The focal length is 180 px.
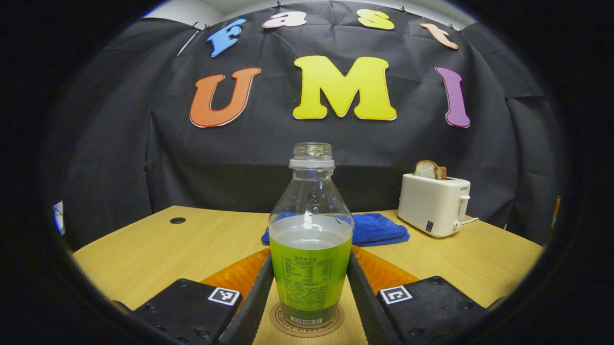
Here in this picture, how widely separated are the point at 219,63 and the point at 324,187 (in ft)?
2.616

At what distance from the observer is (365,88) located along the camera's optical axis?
1.593 ft

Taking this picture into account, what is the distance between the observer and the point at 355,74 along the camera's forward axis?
0.485 metres

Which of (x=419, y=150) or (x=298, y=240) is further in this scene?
(x=419, y=150)

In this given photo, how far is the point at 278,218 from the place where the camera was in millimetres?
107

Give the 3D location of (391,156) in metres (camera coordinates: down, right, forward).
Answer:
(-0.058, 0.262, 0.491)

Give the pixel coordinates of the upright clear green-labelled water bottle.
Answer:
(311, 251)

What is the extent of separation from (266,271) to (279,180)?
429 millimetres

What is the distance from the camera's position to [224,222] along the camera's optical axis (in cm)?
42.5

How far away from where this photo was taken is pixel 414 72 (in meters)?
0.470

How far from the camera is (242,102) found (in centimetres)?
52.9

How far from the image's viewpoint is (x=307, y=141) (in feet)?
1.669

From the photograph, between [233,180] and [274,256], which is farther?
[233,180]

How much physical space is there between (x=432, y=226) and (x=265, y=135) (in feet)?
1.778

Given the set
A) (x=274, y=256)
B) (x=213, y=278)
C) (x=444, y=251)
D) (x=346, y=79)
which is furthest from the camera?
(x=346, y=79)

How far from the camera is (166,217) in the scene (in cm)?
39.8

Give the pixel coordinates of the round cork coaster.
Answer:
[308, 331]

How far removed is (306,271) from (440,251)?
0.331m

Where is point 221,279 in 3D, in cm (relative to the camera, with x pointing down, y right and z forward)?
(7.6, -5.4, 8.0)
